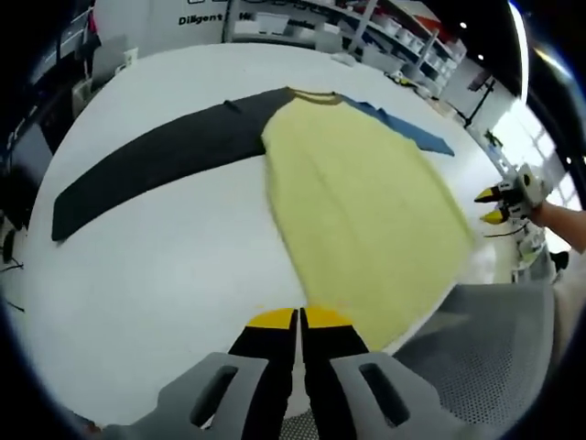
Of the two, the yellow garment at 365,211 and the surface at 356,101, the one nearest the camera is the yellow garment at 365,211.
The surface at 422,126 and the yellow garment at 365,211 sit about 54.2cm from each other.
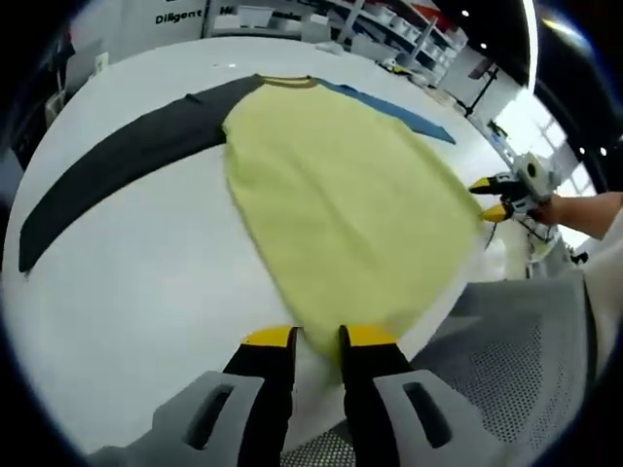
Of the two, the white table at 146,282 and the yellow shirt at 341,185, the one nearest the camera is the white table.
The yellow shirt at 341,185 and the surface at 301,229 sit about 7.1cm from each other.
